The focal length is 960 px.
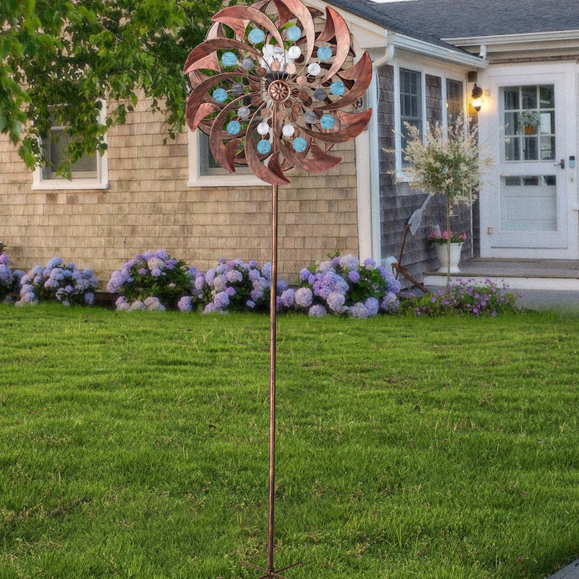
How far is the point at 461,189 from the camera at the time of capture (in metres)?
10.8

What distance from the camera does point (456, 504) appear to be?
4.40m

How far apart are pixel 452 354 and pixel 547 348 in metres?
0.91

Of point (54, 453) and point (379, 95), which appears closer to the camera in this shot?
point (54, 453)

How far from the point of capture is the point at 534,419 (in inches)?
236

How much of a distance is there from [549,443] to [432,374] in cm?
197

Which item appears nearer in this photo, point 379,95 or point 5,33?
point 5,33

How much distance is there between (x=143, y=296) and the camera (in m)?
11.7

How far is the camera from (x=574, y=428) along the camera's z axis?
5773mm

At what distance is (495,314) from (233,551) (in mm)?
6861

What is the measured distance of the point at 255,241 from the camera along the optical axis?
461 inches

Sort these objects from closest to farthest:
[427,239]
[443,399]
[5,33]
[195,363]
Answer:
[5,33] → [443,399] → [195,363] → [427,239]

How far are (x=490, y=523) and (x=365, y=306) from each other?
252 inches

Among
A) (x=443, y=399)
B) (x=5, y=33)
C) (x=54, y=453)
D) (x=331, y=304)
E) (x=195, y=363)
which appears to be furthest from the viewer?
(x=331, y=304)

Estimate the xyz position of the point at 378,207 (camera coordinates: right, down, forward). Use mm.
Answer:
(1015, -931, 10974)

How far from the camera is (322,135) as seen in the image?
3.75 m

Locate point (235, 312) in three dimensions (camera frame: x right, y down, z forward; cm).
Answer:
(-63, 26, 1117)

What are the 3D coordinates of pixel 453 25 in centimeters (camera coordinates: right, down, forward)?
(241, -390, 1422)

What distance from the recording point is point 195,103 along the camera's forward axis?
3859 mm

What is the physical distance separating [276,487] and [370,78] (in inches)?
80.0

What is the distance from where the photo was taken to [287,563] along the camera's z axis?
376 centimetres

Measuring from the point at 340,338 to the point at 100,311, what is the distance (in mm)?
3886

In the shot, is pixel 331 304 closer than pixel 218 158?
No
